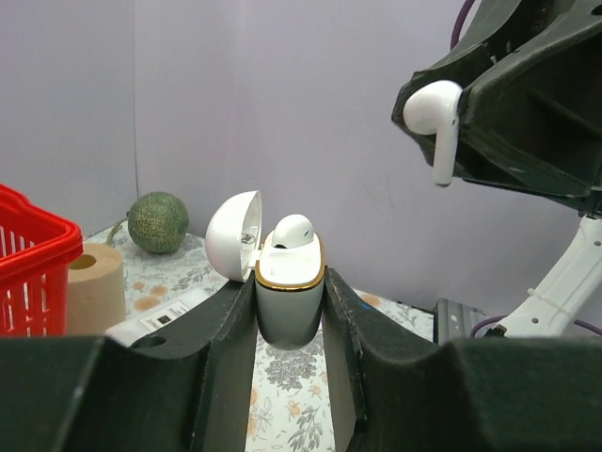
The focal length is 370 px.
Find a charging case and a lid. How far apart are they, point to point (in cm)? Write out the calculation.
Charging case: at (289, 275), depth ≈ 11.6 cm
Lid: at (232, 237), depth ≈ 11.1 cm
Offset across the image ≈ 2.1 cm
Depth offset = 11.6 − 11.1 = 0.5 cm
Distance = √(offset across the image² + depth offset²) = √(2.1² + 0.5²) = 2.2 cm
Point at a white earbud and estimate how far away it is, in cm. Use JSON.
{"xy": [431, 108], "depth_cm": 11.2}
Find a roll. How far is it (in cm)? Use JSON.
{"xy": [97, 287], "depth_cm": 49.5}
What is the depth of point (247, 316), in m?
0.102
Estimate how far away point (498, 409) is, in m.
0.031
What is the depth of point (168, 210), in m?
0.703
